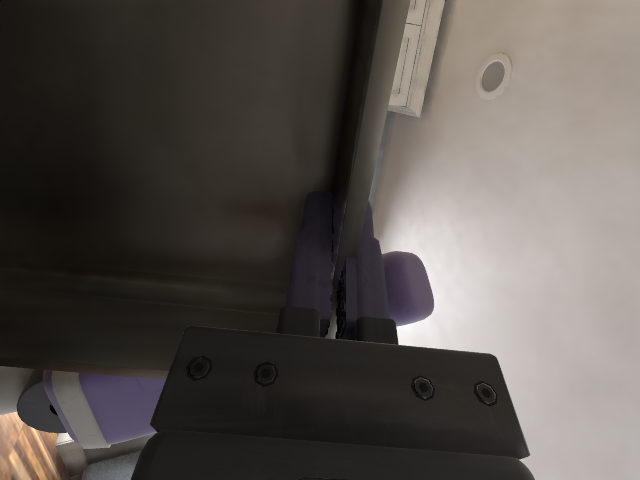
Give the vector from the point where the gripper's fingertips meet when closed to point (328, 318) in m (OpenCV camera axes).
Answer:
(-0.004, 0.033, -0.044)

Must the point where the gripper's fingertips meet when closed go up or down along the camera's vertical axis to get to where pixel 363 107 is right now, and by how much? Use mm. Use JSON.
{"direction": "up", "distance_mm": 20}

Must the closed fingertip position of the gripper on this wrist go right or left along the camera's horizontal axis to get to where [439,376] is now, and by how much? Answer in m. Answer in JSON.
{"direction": "right", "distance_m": 0.018}

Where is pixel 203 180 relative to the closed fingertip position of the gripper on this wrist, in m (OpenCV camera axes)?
(-0.057, -0.013, 0.010)

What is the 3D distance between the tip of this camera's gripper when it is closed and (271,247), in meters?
0.043

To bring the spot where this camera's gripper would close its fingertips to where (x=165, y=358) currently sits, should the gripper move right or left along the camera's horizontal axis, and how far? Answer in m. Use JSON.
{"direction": "left", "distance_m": 0.072}

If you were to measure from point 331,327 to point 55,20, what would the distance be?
0.467ft

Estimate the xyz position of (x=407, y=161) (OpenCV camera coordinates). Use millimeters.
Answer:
(553, -496, 2042)

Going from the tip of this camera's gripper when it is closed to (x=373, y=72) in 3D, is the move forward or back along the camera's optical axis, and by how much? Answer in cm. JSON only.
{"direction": "back", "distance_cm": 5.6}

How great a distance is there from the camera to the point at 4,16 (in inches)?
4.32

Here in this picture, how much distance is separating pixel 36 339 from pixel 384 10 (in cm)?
17.6

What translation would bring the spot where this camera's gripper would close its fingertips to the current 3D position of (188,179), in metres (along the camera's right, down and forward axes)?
(-0.063, -0.014, 0.010)

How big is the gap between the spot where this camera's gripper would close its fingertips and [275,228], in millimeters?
35

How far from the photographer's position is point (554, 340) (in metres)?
1.268

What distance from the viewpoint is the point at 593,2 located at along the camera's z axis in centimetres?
105.8

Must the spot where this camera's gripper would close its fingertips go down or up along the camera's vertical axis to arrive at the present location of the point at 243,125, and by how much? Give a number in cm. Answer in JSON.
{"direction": "up", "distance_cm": 3.3}

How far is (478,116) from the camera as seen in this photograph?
1514 millimetres

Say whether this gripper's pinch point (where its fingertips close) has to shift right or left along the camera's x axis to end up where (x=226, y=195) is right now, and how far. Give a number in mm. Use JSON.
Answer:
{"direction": "left", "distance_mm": 48}

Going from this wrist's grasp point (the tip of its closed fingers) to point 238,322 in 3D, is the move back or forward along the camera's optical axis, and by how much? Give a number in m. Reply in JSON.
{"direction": "forward", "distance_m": 0.028}

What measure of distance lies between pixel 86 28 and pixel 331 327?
5.29 inches
